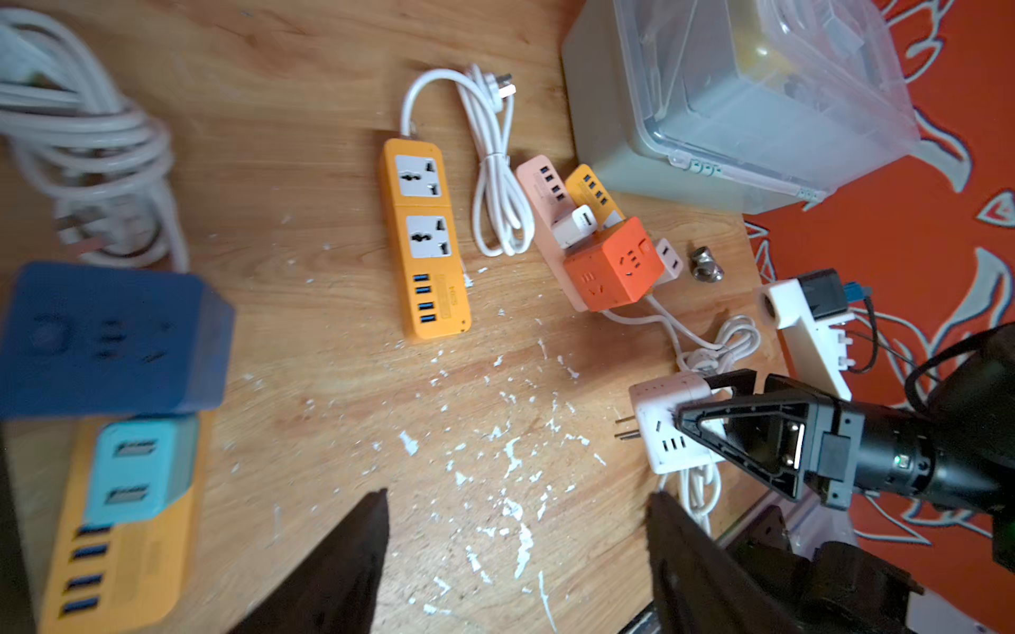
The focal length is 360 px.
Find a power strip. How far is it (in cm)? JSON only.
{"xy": [414, 186], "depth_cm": 29.5}
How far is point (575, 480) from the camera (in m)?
0.356
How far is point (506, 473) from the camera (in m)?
0.321
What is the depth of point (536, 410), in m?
0.349
